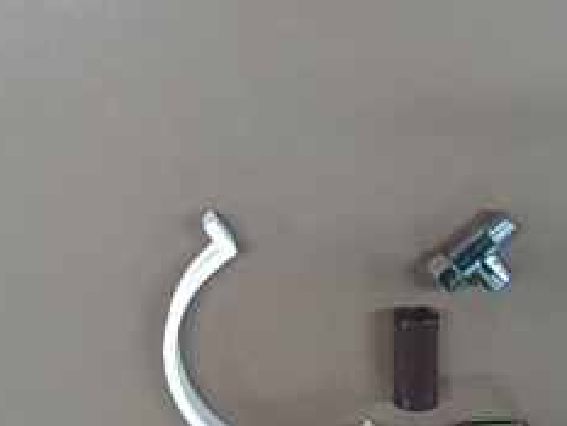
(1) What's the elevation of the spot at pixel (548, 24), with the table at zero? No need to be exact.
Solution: 0 cm
